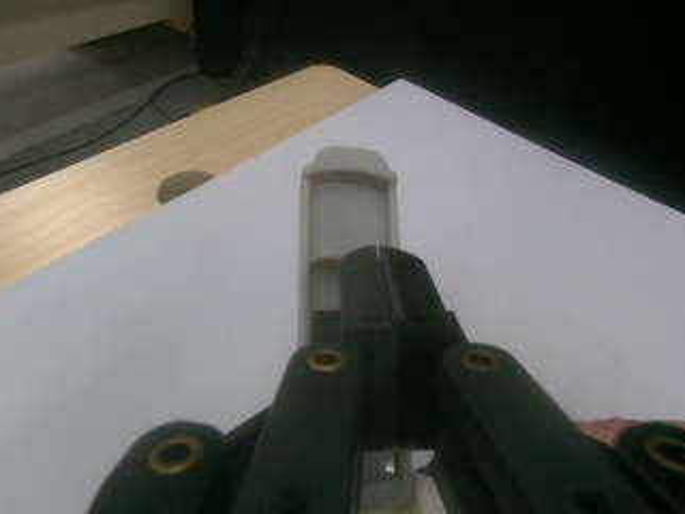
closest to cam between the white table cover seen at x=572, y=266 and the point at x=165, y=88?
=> the white table cover seen at x=572, y=266
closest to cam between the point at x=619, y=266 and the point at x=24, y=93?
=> the point at x=619, y=266
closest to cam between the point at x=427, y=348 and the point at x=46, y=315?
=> the point at x=427, y=348
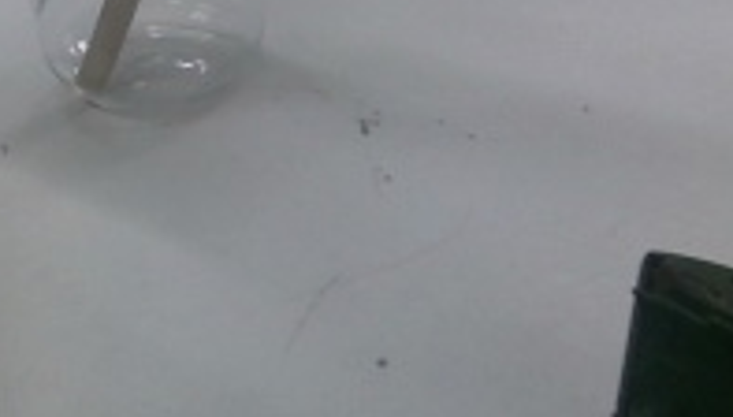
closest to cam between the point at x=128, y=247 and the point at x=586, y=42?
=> the point at x=128, y=247
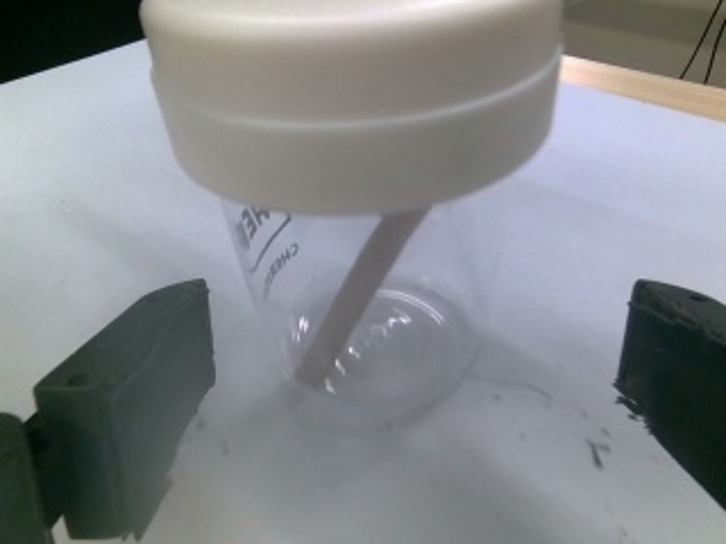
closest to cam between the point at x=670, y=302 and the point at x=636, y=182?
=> the point at x=670, y=302
